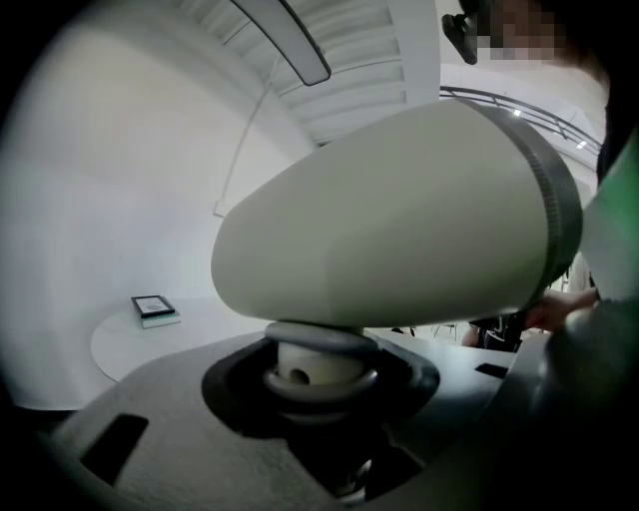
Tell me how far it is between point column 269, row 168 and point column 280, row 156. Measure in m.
Approximately 0.207 meters.
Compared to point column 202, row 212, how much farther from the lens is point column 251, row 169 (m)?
About 0.252 meters further away.
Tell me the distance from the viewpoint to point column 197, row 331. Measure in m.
Somewhere near 0.479 meters.
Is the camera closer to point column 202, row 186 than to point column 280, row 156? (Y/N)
Y
